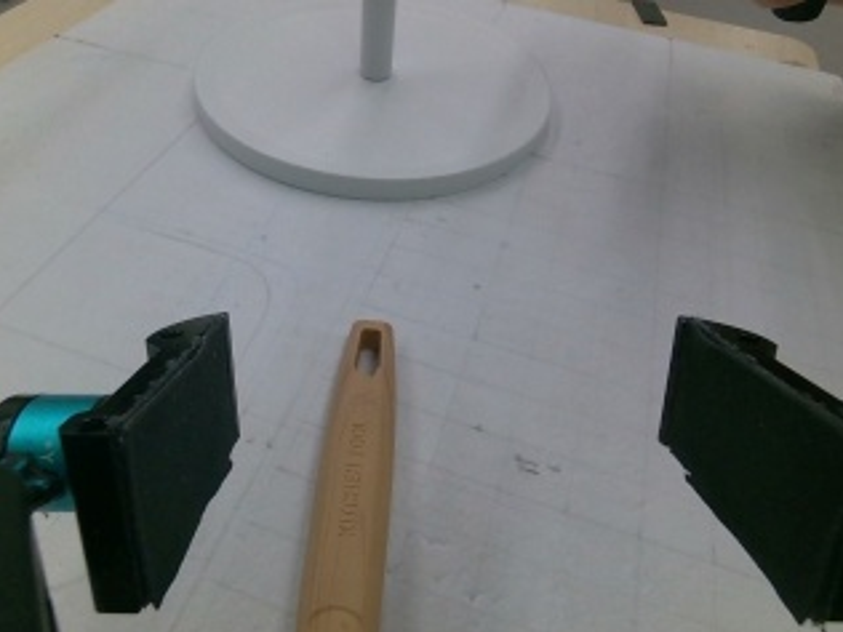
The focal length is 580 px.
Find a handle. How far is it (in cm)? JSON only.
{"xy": [350, 492], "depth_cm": 17.2}
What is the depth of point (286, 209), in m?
0.28
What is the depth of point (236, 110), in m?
0.31
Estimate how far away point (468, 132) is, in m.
0.31
